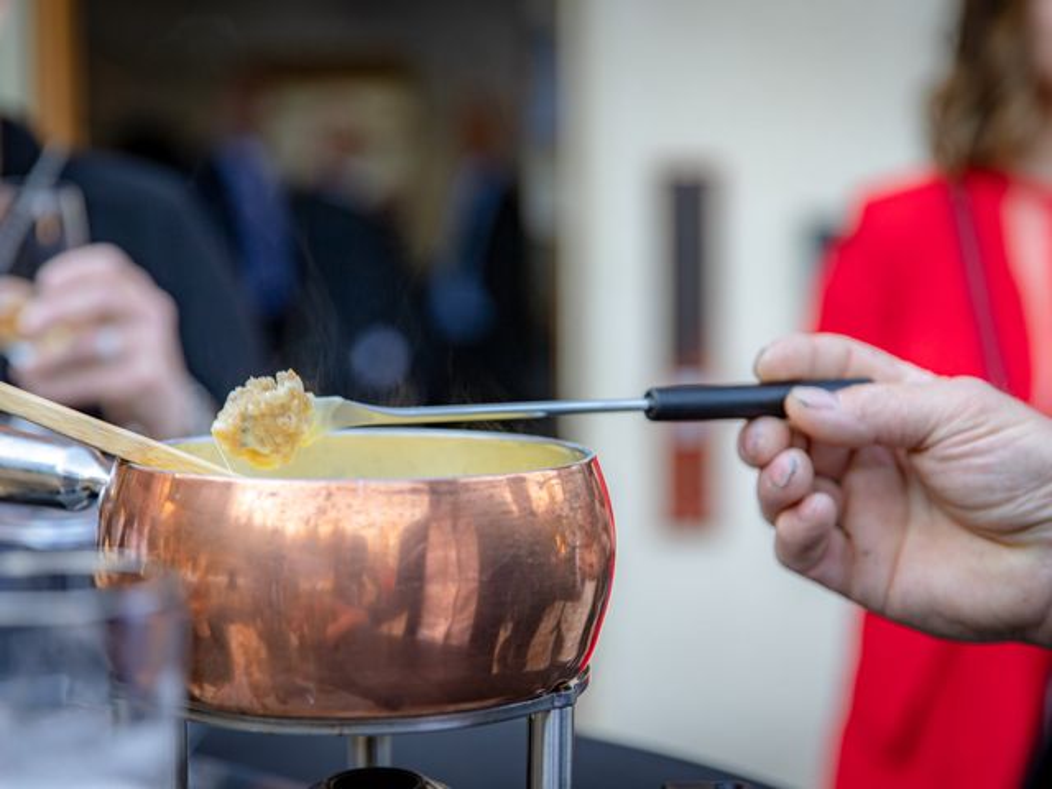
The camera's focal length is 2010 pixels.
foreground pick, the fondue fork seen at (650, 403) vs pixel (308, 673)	pixel (308, 673)
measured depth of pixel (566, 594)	71.4 centimeters
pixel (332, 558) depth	67.6 centimeters
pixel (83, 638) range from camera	61.2 centimeters
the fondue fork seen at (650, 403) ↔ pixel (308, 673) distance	20.2 centimeters
